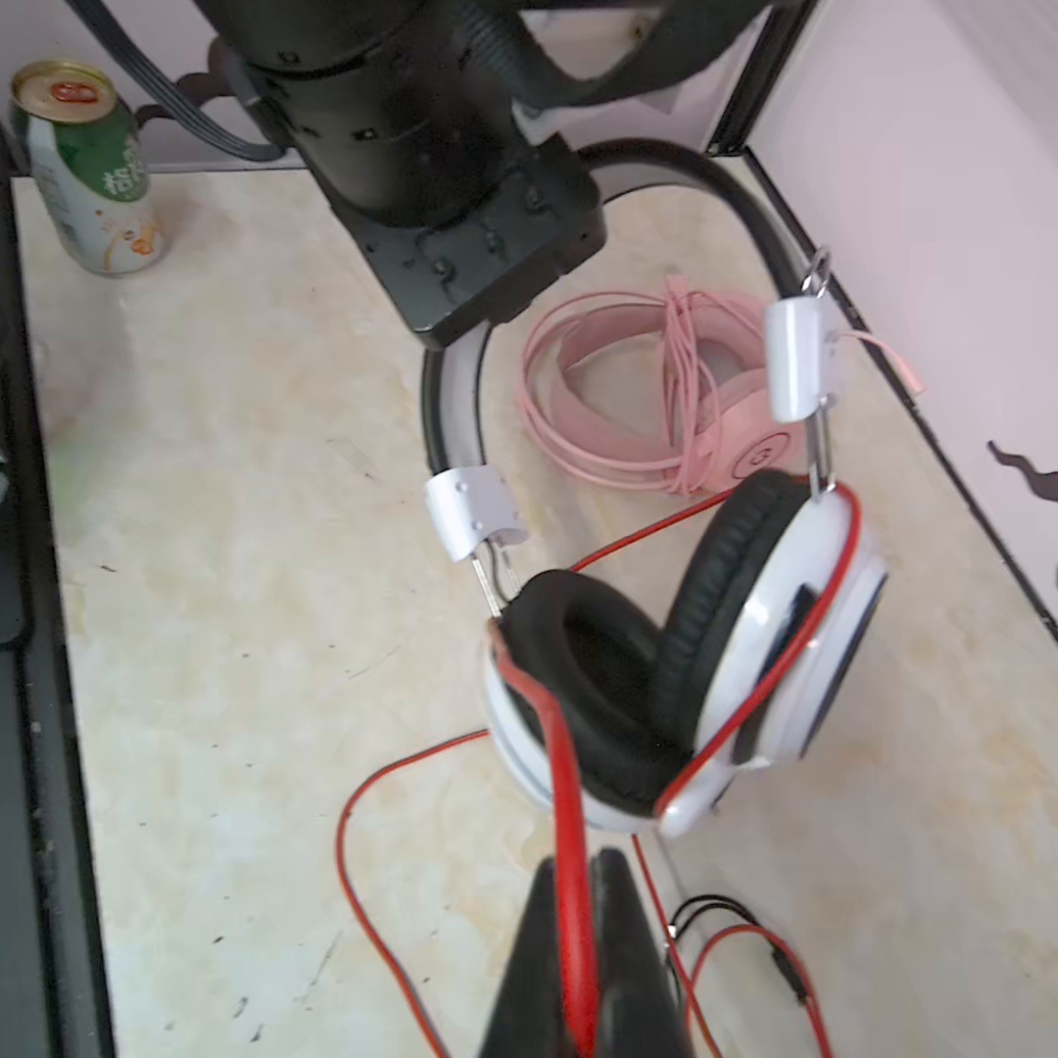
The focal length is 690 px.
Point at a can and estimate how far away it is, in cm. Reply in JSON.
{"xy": [68, 116], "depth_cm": 40.7}
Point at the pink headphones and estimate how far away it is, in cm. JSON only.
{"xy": [715, 440], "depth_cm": 49.7}
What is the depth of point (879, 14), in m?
0.674
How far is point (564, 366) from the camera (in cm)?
55.7
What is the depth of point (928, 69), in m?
0.644
